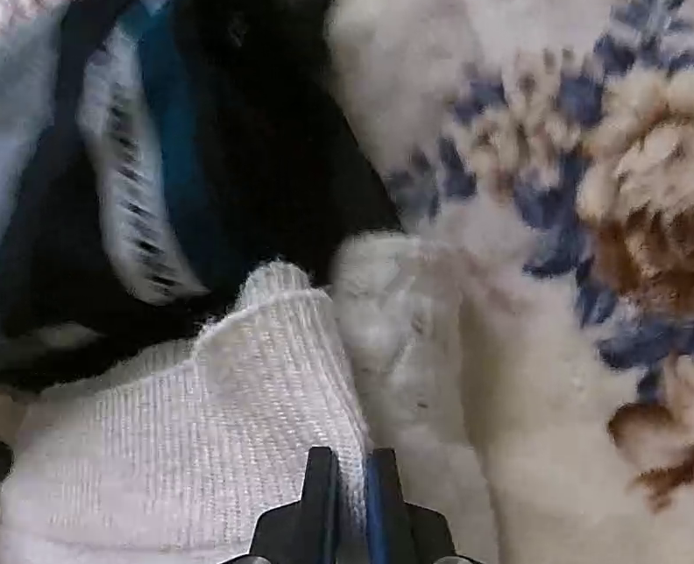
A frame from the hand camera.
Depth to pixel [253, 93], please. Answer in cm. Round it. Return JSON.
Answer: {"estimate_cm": 19}
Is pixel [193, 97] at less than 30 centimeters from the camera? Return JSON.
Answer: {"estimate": true}
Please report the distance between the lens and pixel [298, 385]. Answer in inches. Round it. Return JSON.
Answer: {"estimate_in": 6}
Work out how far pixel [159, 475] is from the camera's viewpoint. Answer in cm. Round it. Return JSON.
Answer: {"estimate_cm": 18}
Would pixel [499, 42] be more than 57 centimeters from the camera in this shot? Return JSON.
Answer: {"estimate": false}
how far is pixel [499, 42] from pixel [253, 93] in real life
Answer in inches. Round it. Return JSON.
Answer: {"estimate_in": 5}
